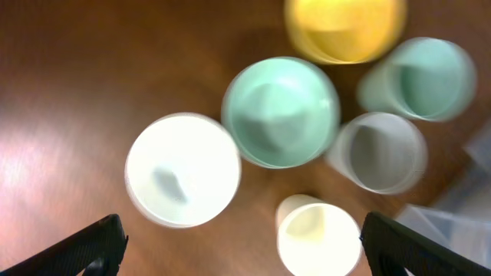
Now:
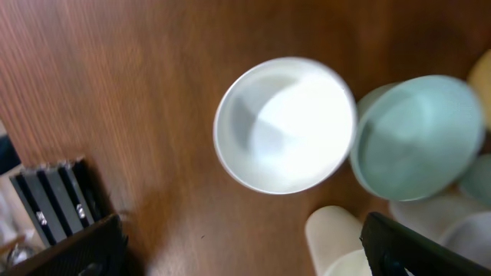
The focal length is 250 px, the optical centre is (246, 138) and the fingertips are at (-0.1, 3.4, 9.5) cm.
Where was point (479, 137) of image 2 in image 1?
[320, 75]
